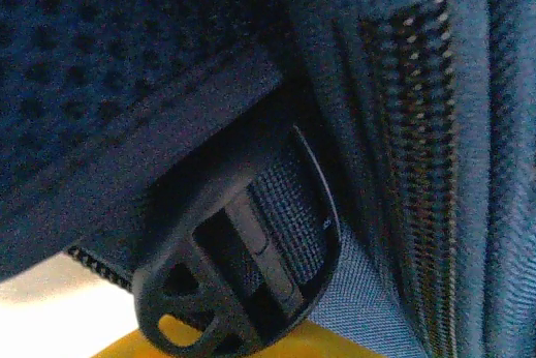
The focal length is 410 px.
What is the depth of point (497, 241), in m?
0.068
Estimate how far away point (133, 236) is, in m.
0.058
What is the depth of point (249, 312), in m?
0.061
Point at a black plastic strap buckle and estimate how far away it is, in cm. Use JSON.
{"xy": [212, 290], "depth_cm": 5.8}
